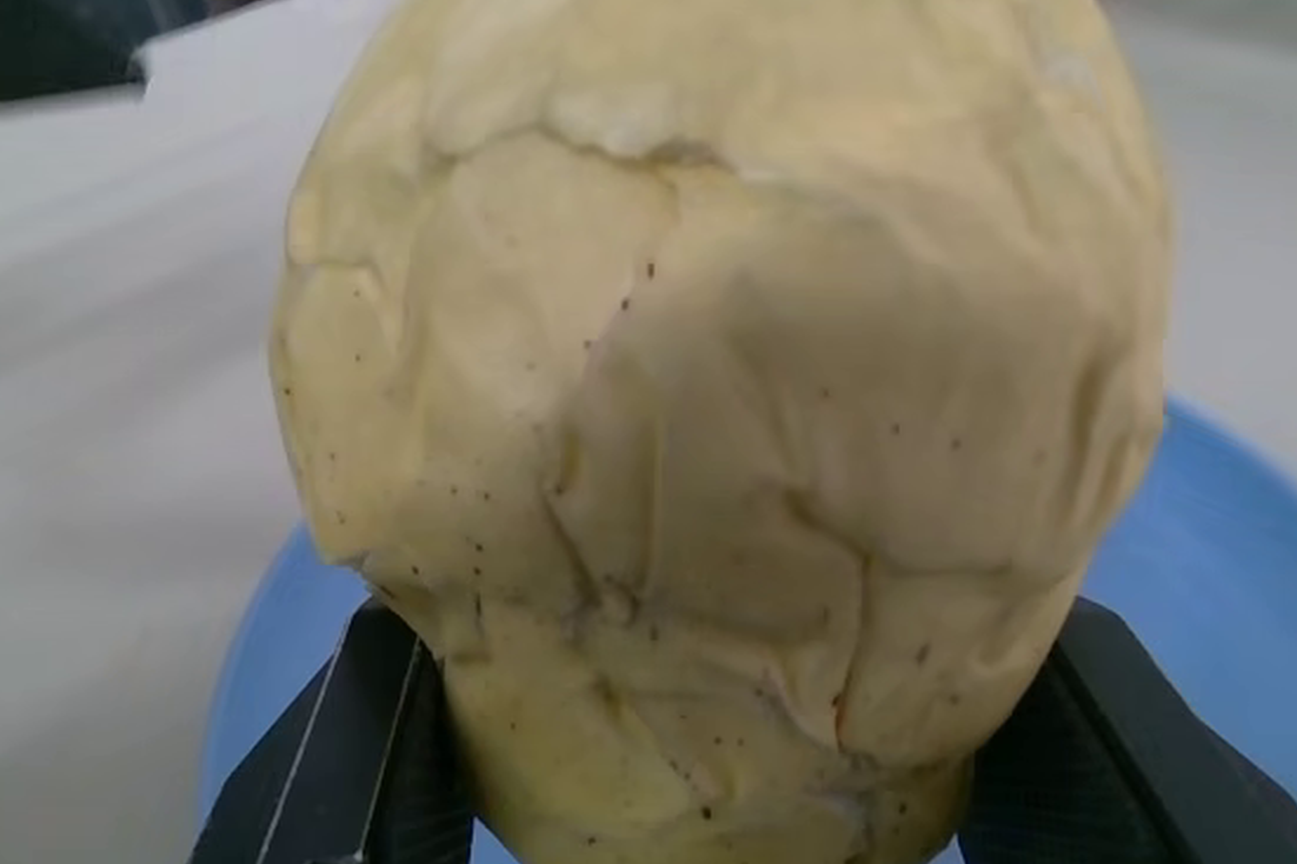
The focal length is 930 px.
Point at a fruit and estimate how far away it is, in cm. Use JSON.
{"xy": [723, 436], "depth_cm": 5.3}
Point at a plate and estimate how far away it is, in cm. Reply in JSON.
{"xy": [1220, 599], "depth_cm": 17.1}
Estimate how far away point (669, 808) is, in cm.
6.4
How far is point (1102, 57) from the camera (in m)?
0.06
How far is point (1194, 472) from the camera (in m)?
0.19
